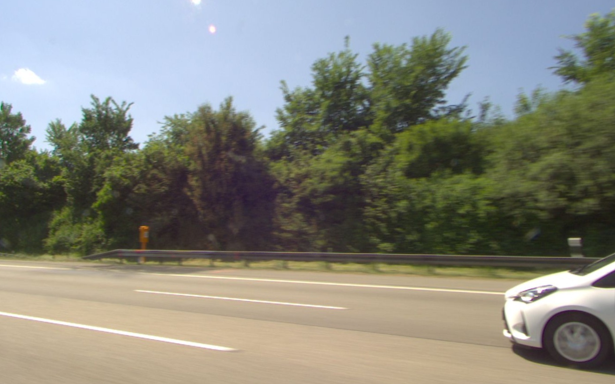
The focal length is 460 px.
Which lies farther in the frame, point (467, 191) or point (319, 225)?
point (319, 225)

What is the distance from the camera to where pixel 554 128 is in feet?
67.5

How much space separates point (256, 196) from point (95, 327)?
2217 centimetres

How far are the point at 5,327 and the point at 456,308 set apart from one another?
8155 millimetres

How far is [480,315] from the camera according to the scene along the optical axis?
8481 mm

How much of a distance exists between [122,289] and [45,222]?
3242 centimetres

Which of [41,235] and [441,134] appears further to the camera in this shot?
[41,235]

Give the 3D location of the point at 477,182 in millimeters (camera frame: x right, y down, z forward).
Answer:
(7649, -356, 21226)

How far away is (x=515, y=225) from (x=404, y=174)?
5960 millimetres

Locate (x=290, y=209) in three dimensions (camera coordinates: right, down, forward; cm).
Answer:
(-98, 101, 2700)

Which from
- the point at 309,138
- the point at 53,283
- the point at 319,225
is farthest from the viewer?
the point at 309,138

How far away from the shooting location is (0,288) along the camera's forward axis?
1225 cm

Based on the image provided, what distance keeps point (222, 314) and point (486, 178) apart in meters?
17.3

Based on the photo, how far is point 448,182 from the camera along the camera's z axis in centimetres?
2248

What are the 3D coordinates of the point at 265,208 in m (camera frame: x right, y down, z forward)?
(-2.64, 0.98, 28.31)

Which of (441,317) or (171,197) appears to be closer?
(441,317)

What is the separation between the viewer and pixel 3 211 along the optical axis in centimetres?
4062

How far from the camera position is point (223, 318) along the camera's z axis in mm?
7937

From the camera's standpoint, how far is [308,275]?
1635cm

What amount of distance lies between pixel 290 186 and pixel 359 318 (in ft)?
64.8

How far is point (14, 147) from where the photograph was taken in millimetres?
44864

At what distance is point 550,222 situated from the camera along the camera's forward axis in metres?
20.1

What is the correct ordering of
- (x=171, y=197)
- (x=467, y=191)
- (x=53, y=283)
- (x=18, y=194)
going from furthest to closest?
(x=18, y=194) → (x=171, y=197) → (x=467, y=191) → (x=53, y=283)
